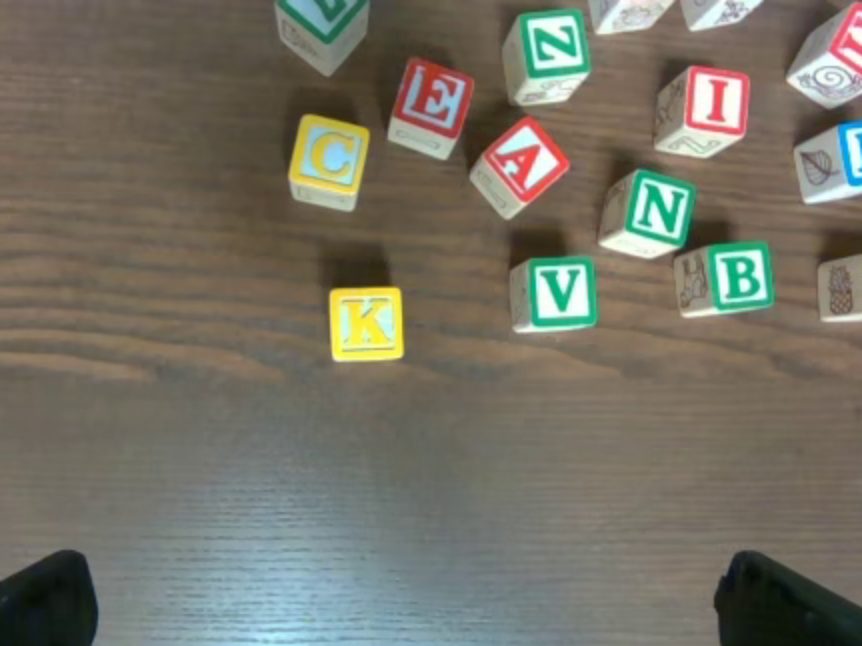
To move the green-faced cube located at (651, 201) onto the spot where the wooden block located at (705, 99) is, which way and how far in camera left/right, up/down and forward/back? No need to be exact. 1 in right; 2 in up; 0 in forward
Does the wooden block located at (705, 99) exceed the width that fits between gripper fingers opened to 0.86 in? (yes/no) yes
